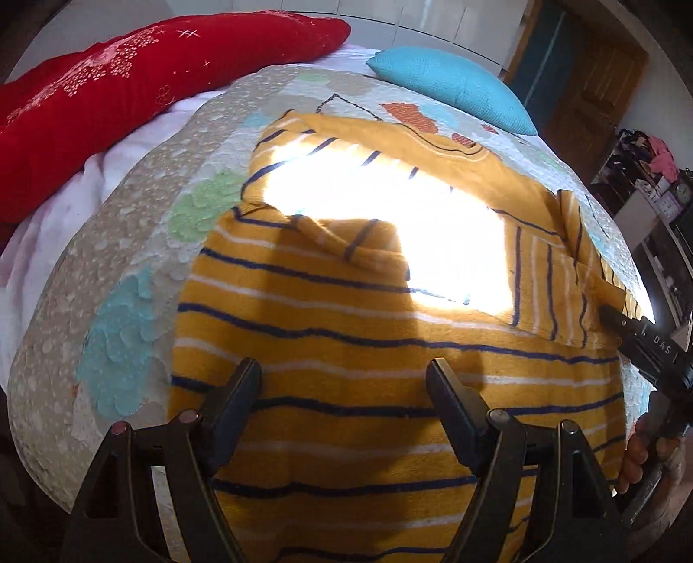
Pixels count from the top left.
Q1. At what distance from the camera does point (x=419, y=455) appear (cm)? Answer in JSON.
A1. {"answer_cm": 11}

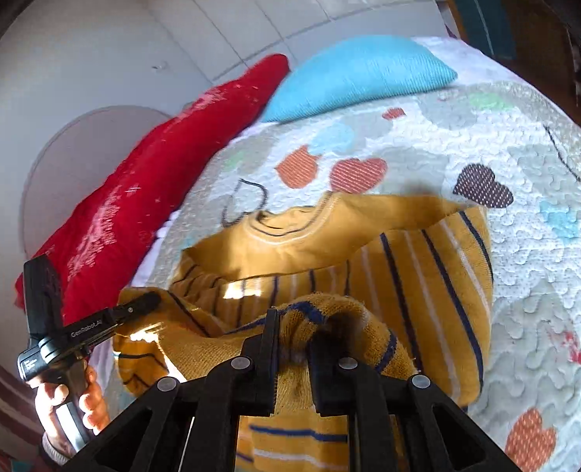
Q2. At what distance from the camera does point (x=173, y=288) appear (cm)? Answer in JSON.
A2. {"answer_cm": 33}

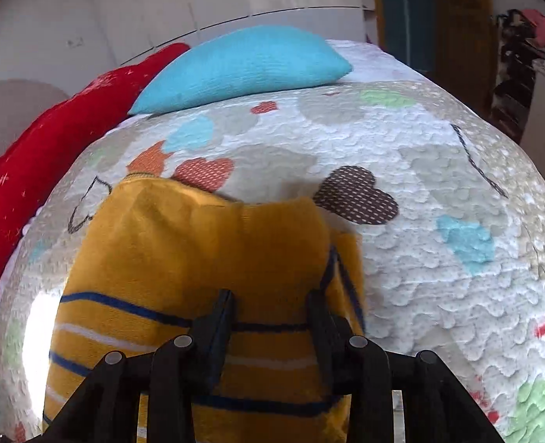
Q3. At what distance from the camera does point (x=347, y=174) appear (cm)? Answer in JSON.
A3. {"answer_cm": 22}

